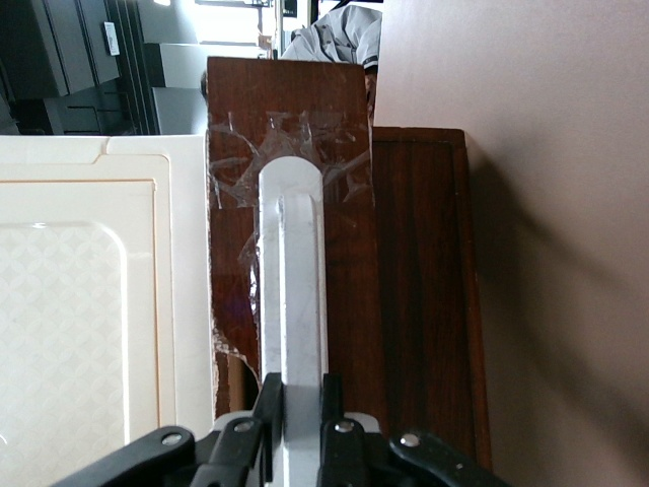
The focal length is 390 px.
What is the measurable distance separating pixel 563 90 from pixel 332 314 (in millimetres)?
177

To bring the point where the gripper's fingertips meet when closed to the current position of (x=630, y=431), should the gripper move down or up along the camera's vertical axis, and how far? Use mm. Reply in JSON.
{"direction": "down", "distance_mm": 36}

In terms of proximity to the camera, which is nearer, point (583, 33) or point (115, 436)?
point (583, 33)

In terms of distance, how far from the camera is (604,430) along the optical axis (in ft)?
0.67

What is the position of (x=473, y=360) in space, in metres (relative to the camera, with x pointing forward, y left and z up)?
(0.314, -0.117, -0.089)

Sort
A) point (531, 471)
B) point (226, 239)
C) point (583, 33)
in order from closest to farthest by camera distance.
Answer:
point (226, 239)
point (583, 33)
point (531, 471)

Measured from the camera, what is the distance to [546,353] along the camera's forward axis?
0.801 ft

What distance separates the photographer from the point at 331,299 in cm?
18.8

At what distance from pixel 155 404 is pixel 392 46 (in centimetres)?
46.5

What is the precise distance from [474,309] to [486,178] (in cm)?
10.5

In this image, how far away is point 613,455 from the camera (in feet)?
0.66

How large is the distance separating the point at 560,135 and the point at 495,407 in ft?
0.68

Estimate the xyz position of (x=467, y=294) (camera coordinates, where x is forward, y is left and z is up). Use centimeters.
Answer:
(31.8, -11.4, -3.7)

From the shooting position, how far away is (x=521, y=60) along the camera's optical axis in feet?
0.82

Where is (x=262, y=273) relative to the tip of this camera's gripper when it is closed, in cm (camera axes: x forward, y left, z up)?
(0.6, 1.6, 4.2)

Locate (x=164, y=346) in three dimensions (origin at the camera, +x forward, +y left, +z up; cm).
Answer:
(29.1, 12.1, -7.2)

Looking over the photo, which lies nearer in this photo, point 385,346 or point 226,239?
point 226,239

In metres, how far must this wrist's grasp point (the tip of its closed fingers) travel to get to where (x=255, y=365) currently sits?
0.03

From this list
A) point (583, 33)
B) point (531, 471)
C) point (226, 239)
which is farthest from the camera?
point (531, 471)

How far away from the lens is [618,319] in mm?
190

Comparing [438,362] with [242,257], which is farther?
[438,362]

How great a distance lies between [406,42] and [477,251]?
26.8 centimetres

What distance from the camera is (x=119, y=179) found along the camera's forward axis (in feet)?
0.97

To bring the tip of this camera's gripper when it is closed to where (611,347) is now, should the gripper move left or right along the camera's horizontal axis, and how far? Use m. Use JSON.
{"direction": "right", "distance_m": 0.154}

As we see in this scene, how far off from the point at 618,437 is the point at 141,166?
0.34 m

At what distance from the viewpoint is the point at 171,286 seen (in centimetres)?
29.5

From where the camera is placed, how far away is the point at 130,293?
0.958 ft
